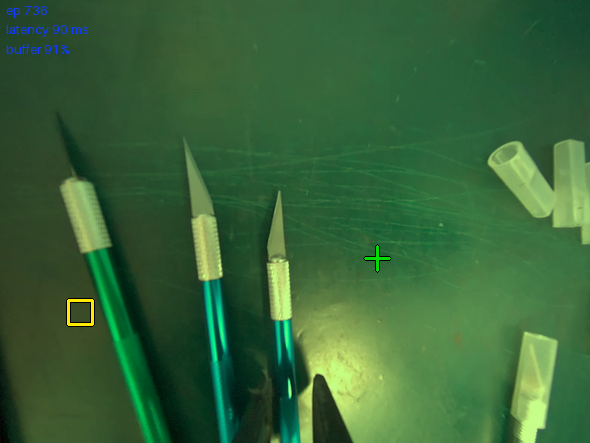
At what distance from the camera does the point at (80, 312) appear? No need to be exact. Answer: 0.08 meters
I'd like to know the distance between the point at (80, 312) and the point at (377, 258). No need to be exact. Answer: 0.11 meters
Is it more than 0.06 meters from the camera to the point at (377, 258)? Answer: Yes
